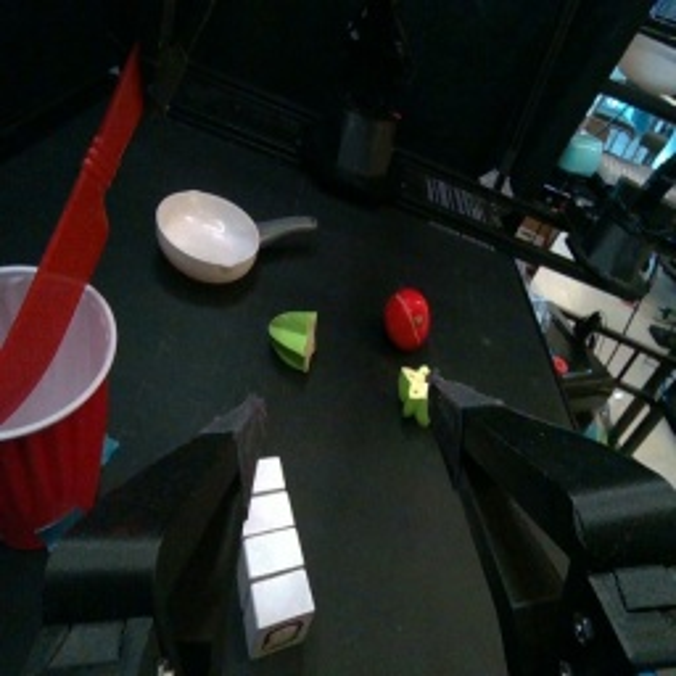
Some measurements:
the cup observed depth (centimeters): 28.6
